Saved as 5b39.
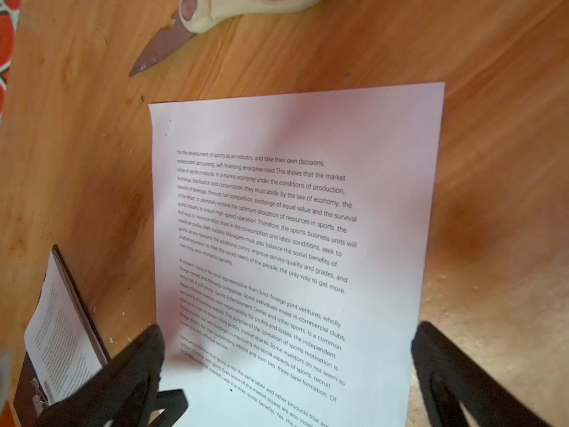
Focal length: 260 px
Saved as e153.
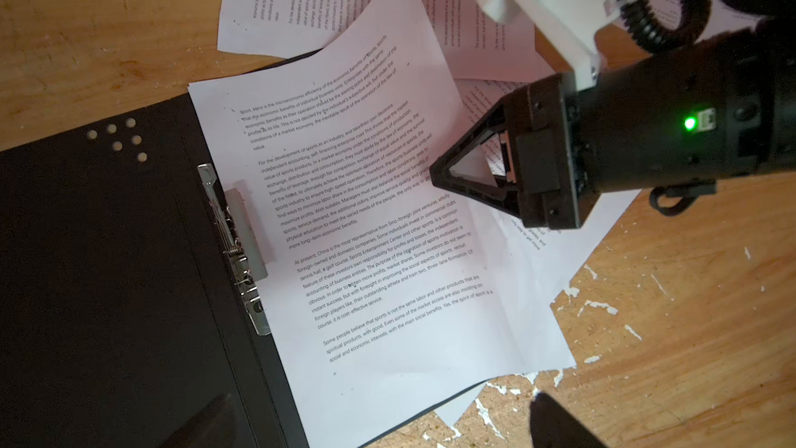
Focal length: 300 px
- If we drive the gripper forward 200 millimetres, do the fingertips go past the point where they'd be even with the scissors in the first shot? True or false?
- true
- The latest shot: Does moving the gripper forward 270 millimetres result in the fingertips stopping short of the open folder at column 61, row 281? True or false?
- false
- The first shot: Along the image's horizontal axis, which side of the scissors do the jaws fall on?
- right
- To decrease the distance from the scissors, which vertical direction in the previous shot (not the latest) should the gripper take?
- up
